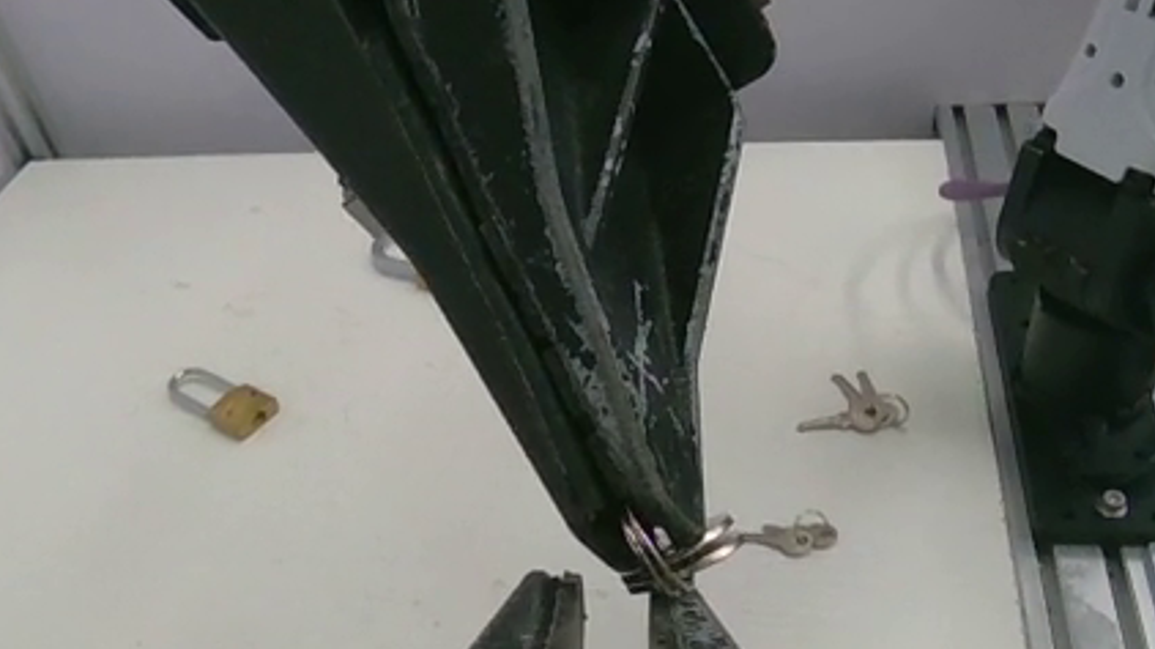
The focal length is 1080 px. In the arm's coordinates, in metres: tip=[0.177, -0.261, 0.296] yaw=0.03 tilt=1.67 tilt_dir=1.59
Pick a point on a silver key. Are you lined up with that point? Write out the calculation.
Silver key: pixel (868, 414)
Going straight down, the gripper lands at: (612, 598)
Error right in the picture ≈ 0.100 m
Error up in the picture ≈ 0.326 m
Picture right, in the arm's axes = (cos(yaw), sin(yaw)) = (cos(0.03), sin(0.03)) = (1.000, 0.030)
Picture up, in the arm's axes = (-sin(yaw), cos(yaw)) = (-0.030, 1.000)
Move = error right * picture right + error up * picture up = 0.100 * (1.000, 0.030) + 0.326 * (-0.030, 1.000) = (0.090, 0.329) m
Target = tip + move = (0.177, -0.261) + (0.090, 0.329) = (0.267, 0.068) m
Distance to move = sqrt(0.090^2 + 0.329^2) = 0.341 m
Lined up (within 0.02 m)? 0.341 >= 0.02, so no
